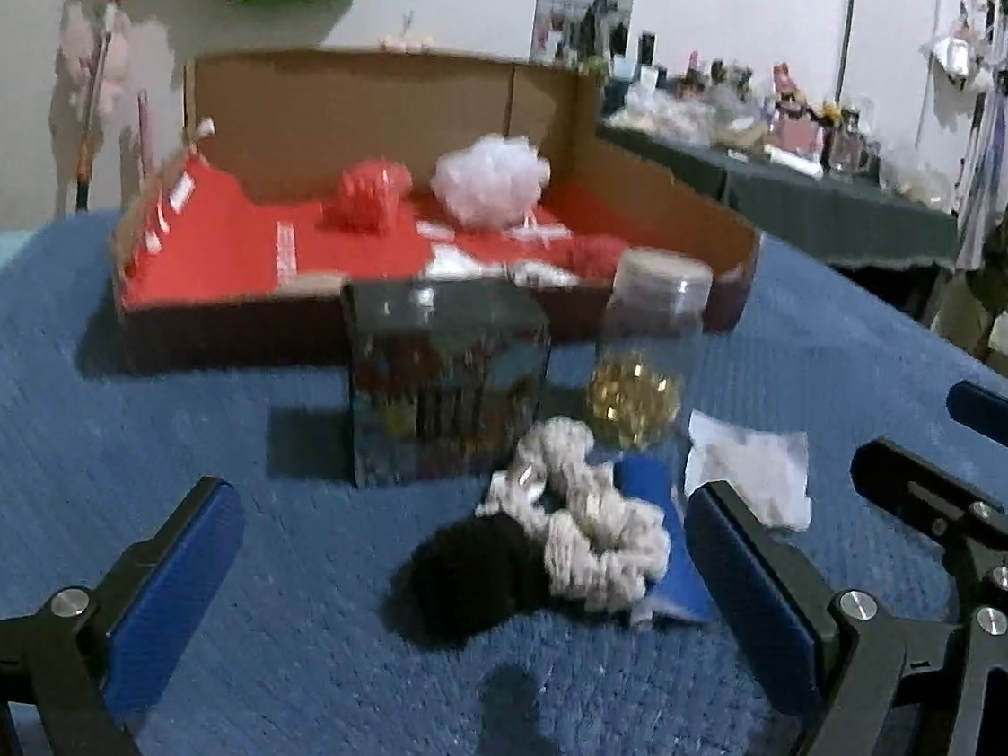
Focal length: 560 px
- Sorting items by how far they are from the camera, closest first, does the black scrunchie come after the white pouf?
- No
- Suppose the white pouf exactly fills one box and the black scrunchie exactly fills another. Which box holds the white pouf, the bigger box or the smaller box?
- The bigger box
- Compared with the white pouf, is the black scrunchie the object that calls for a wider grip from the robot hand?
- No
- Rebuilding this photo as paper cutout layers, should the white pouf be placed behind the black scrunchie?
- Yes
